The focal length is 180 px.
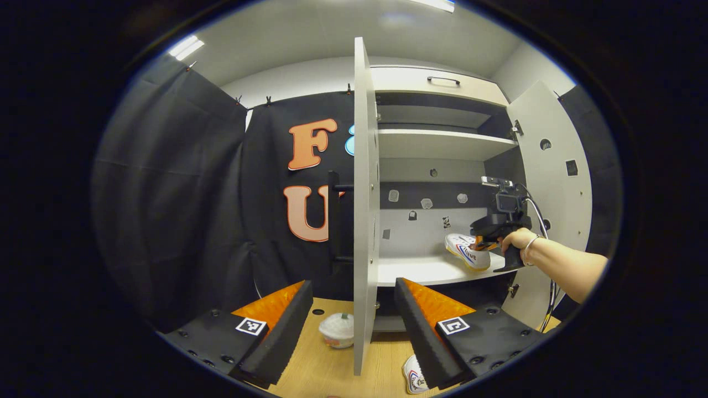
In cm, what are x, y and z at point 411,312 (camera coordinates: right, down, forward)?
(3.8, 8.5, 9.1)

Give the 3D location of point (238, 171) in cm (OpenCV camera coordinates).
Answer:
(-71.0, -20.6, 90.3)

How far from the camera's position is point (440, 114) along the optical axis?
23.20 inches

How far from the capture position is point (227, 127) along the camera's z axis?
2.643ft

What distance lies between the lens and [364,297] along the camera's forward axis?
0.180 m

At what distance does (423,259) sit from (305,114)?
1043 mm

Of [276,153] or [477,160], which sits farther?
[276,153]

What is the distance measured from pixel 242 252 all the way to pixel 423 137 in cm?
108.2

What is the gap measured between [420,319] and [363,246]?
0.113 metres

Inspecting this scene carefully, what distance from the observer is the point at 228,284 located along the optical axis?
27.05 inches

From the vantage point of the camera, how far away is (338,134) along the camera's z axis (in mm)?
877

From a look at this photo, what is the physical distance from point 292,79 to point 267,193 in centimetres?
98.0

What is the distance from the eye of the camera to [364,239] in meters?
0.184

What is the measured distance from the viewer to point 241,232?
872 millimetres

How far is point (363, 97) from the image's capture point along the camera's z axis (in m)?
0.182

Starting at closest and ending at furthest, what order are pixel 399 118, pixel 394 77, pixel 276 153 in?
1. pixel 394 77
2. pixel 399 118
3. pixel 276 153

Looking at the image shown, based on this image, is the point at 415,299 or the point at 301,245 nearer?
the point at 415,299

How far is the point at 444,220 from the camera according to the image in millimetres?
667

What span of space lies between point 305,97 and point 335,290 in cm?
134.0

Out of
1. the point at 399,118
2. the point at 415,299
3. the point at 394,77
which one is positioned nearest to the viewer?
the point at 415,299

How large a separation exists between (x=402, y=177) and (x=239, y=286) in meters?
1.086

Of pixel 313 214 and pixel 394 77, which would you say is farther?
pixel 313 214

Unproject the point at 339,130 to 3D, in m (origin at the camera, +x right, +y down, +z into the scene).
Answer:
(-0.078, -0.425, 0.876)
